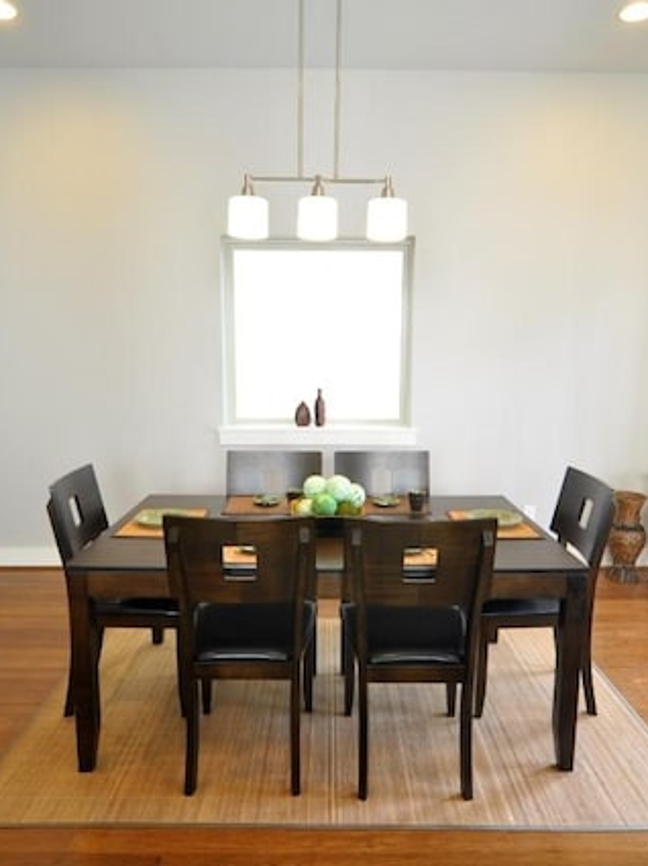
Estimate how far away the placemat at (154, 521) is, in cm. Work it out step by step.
Endpoints: (114, 536), (207, 512)
True size ~ 37.6 cm
Apparent size = sqrt((207 - 114)**2 + (536 - 512)**2) = 96 px
Focal length ~ 620 px
Depth = focal length * true size / apparent size = 620 * 37.6 / 96 = 242.8 cm
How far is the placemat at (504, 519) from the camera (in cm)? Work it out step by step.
Endpoints: (448, 512), (541, 536)
True size ~ 38.0 cm
Apparent size = sqrt((541 - 448)**2 + (536 - 512)**2) = 96 px
Depth = focal length * true size / apparent size = 620 * 38.0 / 96 = 245.4 cm
